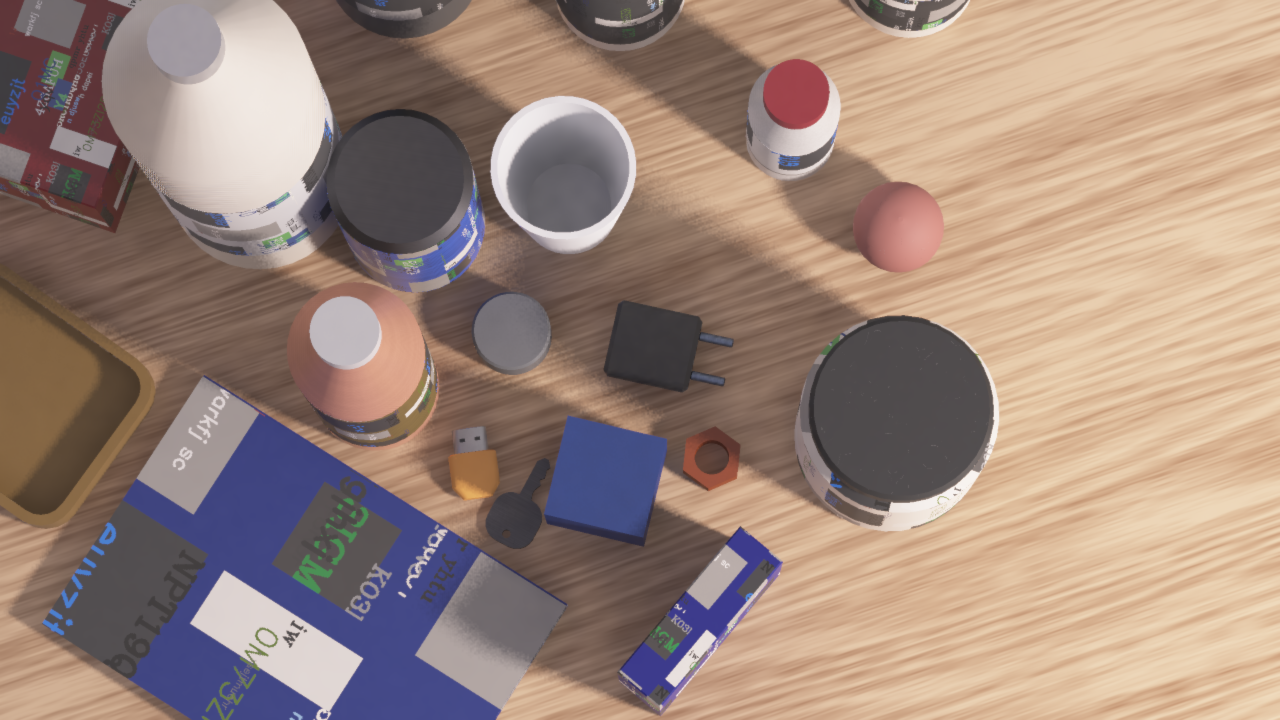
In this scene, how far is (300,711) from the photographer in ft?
6.371

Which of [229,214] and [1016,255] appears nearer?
[229,214]

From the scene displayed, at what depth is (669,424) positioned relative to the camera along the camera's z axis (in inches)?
77.56

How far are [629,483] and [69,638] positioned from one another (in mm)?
273

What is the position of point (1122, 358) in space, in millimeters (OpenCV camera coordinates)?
(228, -1, 1972)

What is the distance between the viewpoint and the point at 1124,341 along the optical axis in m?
1.974

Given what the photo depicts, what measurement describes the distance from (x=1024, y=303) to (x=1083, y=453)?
3.01 inches

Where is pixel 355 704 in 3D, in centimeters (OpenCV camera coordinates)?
(-13.3, 16.1, 194.2)

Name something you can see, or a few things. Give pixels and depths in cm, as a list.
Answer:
- can [406, 200]: 186.2 cm
- key [518, 512]: 196.1 cm

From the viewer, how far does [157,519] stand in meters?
1.955

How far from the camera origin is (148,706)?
1.954 m

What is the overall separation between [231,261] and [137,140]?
0.230m

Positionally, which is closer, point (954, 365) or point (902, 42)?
point (954, 365)

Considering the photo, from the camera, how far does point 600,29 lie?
6.406 feet

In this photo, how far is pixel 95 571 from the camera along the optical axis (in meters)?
1.951

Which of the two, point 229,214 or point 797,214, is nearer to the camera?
point 229,214

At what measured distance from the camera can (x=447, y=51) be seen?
1.995 meters

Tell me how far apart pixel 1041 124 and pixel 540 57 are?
0.241 m
